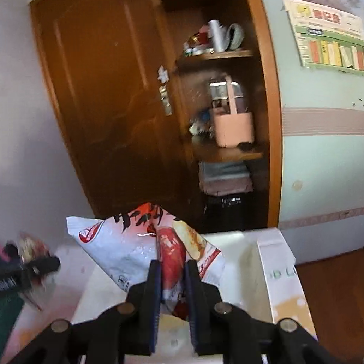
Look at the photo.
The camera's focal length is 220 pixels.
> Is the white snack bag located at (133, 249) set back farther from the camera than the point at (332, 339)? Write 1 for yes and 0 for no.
0
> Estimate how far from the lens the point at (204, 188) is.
I'd say 1.159 m.
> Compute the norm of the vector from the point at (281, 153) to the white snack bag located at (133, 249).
About 0.789 m.
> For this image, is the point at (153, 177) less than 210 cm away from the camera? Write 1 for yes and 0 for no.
1
